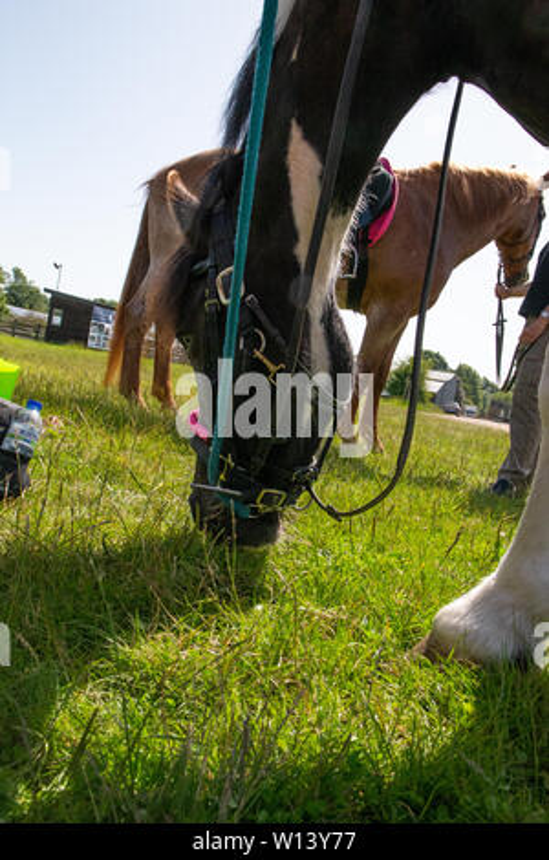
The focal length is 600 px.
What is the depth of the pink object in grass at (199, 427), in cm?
182.9
